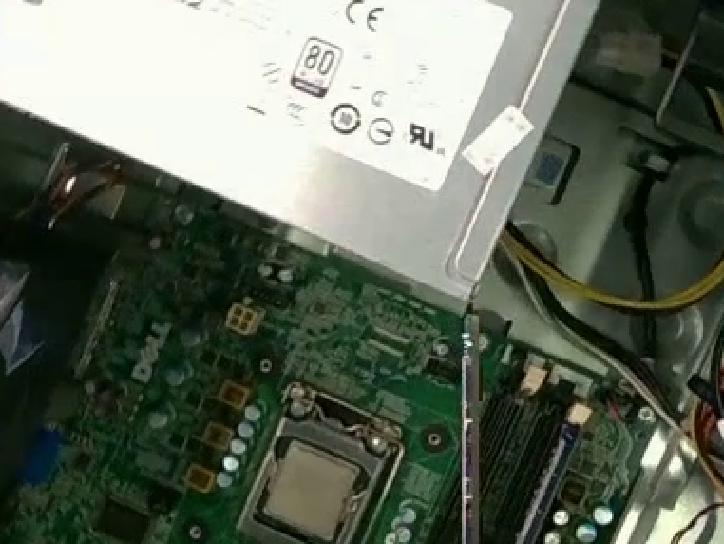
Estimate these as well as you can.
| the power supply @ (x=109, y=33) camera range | 17.3 cm |
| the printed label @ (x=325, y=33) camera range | 16.7 cm |
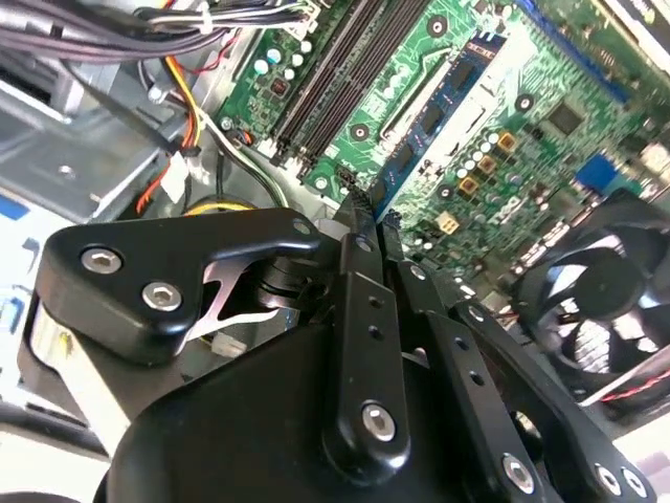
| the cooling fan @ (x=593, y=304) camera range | 22.0 cm |
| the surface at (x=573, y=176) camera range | 28.7 cm |
